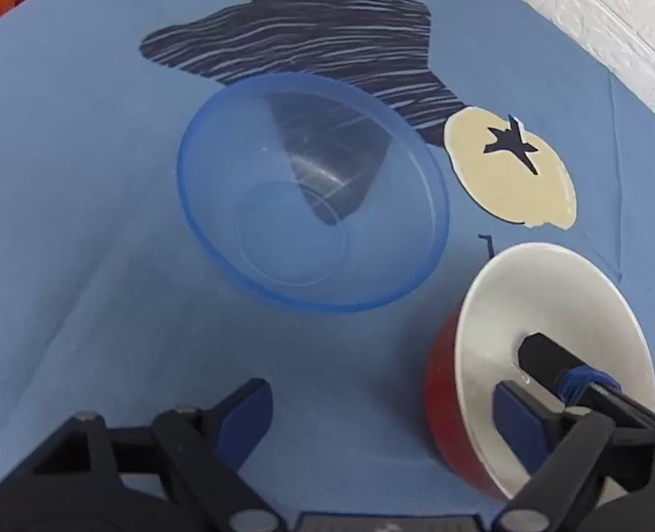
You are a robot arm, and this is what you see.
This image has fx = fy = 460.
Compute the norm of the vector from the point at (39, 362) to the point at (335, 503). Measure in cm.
It comes to 11.9cm.

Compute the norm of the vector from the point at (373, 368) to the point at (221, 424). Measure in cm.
It comes to 8.8cm.

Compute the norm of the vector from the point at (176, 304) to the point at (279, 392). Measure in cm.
It comes to 5.0cm.

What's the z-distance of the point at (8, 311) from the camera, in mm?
143mm, roughly.

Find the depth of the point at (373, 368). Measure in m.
Approximately 0.182m.

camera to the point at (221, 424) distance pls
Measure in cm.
Approximately 10.6cm.

